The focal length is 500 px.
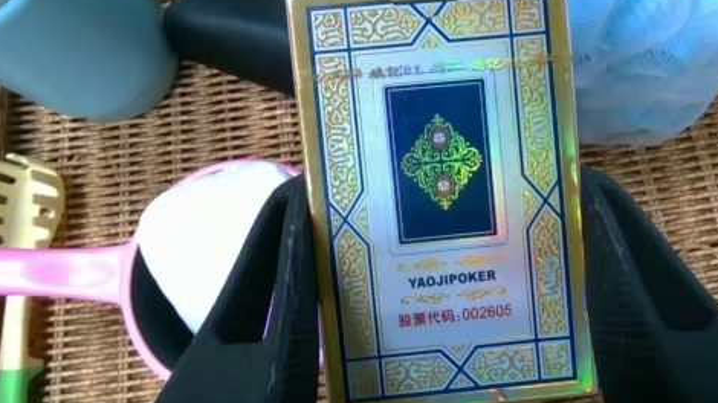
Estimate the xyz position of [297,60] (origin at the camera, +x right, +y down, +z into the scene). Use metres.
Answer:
(-0.013, -0.029, 0.103)

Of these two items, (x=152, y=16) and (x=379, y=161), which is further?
(x=152, y=16)

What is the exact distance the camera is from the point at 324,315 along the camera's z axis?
0.344 ft

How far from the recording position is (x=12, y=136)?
0.277 m

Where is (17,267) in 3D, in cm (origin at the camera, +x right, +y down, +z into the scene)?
(-12.5, 2.4, 19.1)

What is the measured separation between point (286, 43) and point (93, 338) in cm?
16.9

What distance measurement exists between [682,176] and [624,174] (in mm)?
27

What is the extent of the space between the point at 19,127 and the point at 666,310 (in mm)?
312

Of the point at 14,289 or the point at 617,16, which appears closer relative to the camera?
the point at 617,16

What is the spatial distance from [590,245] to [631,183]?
6.23 inches

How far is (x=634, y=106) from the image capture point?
0.606ft

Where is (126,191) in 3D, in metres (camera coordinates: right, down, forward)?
(-0.119, -0.005, 0.265)

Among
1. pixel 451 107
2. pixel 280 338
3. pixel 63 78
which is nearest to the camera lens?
pixel 280 338

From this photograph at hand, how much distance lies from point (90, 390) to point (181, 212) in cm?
12.3

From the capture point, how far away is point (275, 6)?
0.759 ft

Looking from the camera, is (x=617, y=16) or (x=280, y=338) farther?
(x=617, y=16)

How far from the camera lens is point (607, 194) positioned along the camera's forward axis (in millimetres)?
99

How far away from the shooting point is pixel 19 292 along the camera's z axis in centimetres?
19.3

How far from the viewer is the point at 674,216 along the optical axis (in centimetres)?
22.3

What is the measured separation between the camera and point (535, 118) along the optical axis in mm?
99

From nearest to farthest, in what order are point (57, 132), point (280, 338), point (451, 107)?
point (280, 338)
point (451, 107)
point (57, 132)

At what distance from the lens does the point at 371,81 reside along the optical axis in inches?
3.99
